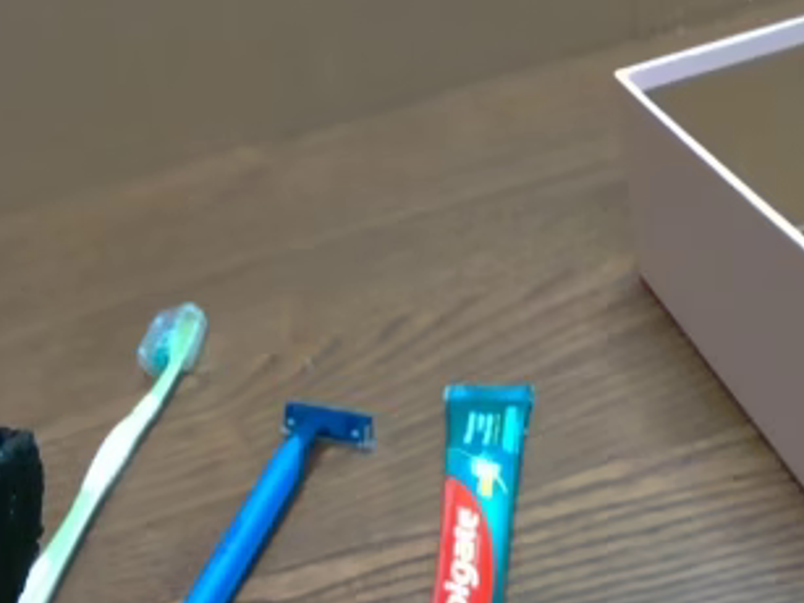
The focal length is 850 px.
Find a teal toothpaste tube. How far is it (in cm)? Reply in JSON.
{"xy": [488, 410], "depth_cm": 33.2}
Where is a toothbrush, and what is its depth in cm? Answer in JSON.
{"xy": [168, 347], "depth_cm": 41.0}
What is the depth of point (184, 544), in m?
0.319
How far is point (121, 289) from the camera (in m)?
0.487
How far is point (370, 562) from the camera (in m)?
0.294
